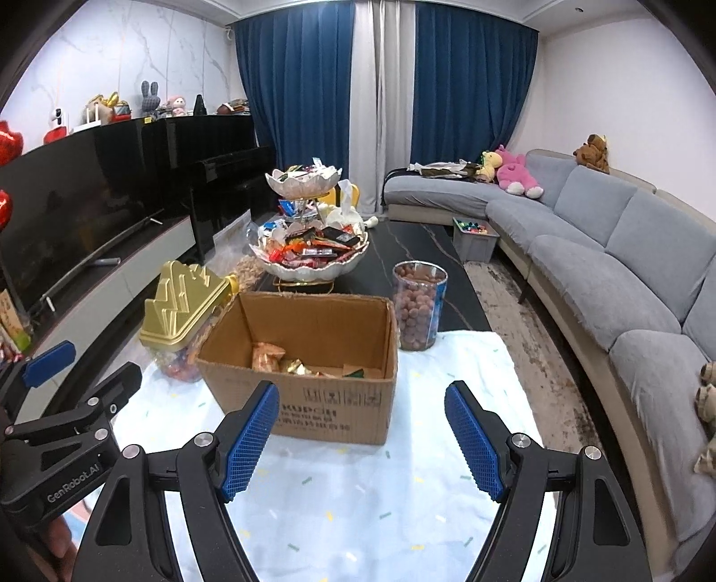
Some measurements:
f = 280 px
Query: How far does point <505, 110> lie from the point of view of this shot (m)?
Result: Around 1.918 meters.
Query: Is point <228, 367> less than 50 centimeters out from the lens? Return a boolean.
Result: True
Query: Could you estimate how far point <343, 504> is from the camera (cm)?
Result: Maybe 28.0 centimeters.
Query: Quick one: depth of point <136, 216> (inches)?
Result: It's about 50.3 inches away.
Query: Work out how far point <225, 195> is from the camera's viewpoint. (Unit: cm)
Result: Close to 180.3 centimeters.
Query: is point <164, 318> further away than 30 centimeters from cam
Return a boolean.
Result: True
